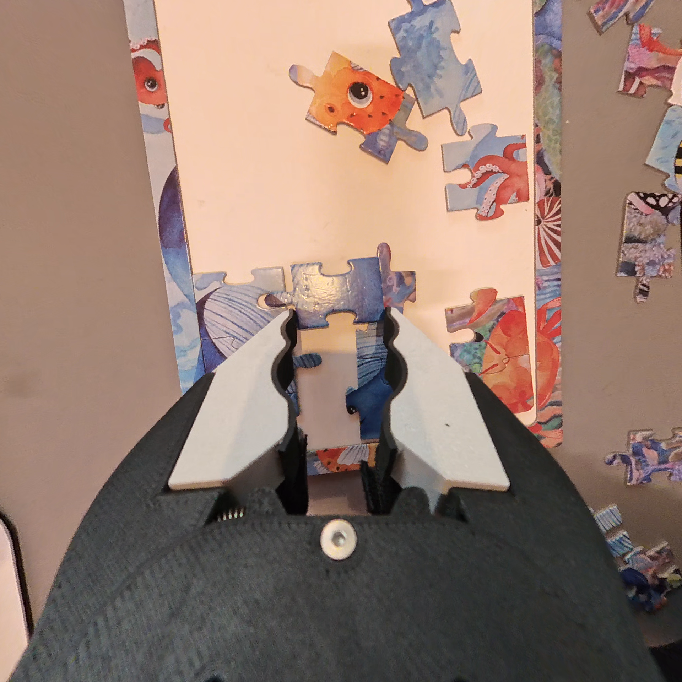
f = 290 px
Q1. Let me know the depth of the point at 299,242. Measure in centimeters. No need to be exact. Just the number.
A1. 15

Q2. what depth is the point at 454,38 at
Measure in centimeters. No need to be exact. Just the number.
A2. 15

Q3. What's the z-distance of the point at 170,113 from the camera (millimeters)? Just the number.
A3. 140

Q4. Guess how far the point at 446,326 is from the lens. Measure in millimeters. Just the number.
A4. 162

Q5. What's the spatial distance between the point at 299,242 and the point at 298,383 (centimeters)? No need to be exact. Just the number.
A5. 8

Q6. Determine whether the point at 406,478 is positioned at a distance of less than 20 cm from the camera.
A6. Yes

